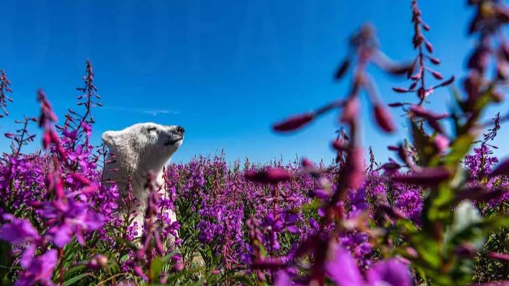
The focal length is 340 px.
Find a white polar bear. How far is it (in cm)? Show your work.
Pixel: (141, 160)
Edges: (136, 236), (144, 122)
Apparent size = √((144 − 136)² + (236 − 122)²) = 114 px
Real size ≈ 75.0 cm
Depth = focal length × real size ÷ apparent size = 340 × 75.0 ÷ 114 = 223.7 cm
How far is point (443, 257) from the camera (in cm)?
51.5
